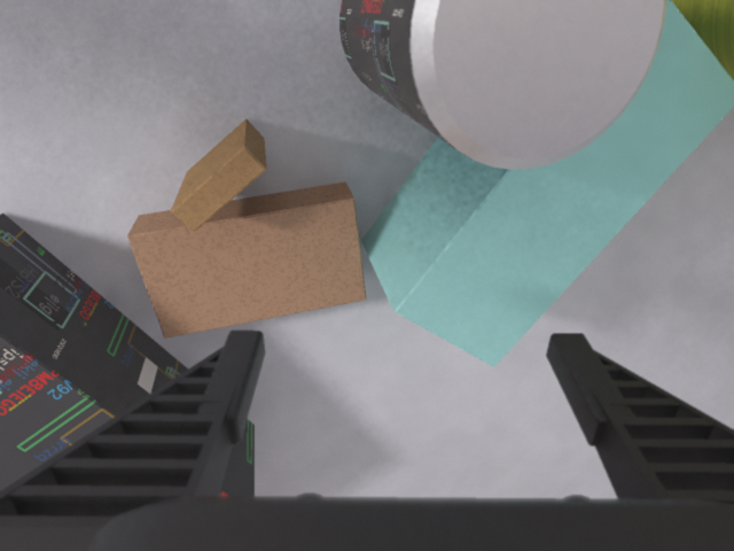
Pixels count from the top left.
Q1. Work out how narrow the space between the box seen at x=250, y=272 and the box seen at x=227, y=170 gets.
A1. 0.7 cm

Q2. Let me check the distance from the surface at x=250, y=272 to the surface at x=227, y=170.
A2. 6.3 cm

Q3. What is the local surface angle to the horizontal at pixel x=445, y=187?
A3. 90°

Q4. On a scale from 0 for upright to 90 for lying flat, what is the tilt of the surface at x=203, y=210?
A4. 90°

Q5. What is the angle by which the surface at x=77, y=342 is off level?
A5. 90°

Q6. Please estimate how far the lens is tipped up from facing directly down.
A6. 30°

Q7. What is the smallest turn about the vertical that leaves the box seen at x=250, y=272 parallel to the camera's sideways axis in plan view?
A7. 6°

